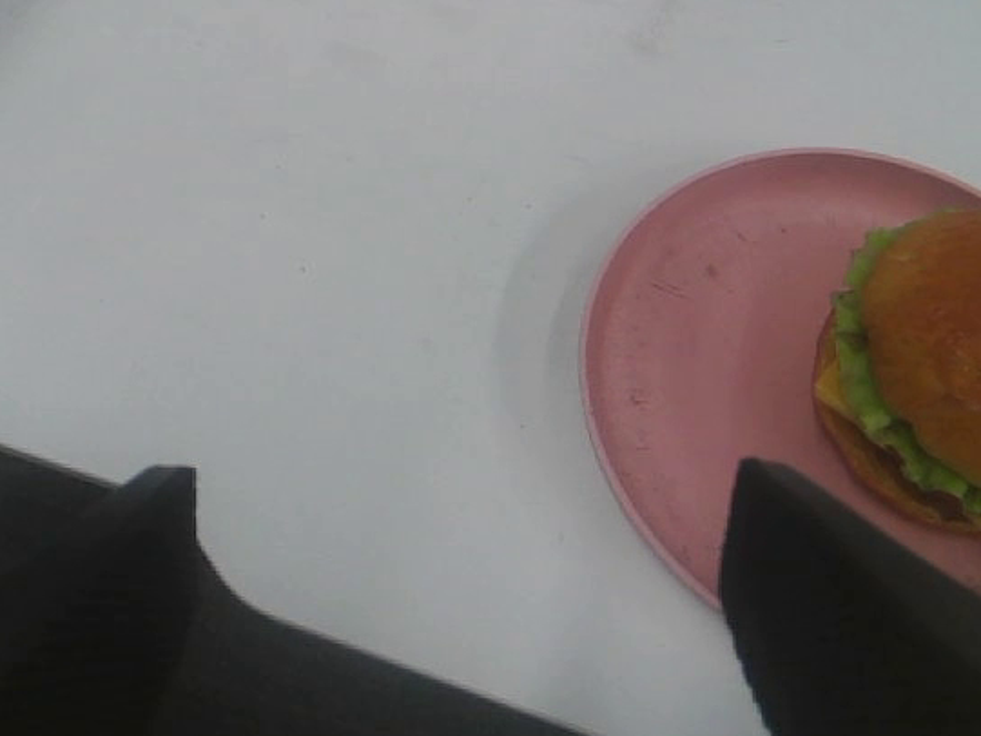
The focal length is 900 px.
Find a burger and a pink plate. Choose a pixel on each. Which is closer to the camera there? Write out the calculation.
Burger: pixel (927, 377), depth ≈ 27.5 cm
Pink plate: pixel (709, 300), depth ≈ 37.2 cm
Depths: 27.5 < 37.2
Answer: burger
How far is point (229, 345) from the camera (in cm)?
37.0
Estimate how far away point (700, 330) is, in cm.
36.6
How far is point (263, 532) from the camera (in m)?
0.336
